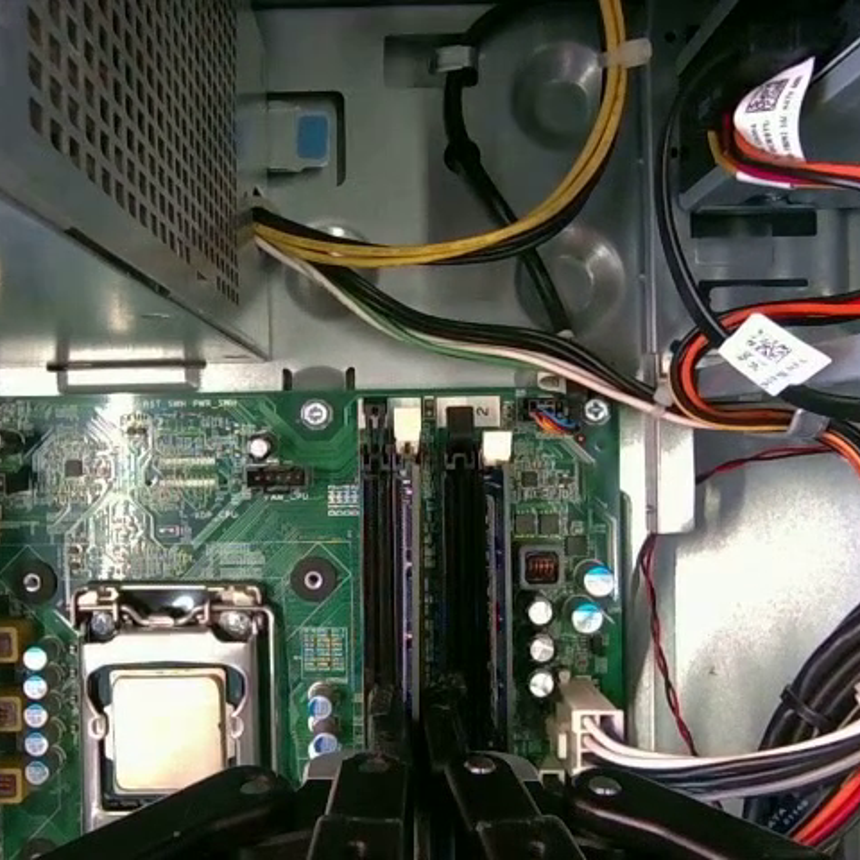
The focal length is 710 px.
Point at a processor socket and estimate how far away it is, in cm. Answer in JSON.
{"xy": [178, 658], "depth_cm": 18.2}
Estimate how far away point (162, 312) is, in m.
0.118
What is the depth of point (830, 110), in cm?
12.6
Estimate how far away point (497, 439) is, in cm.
16.4
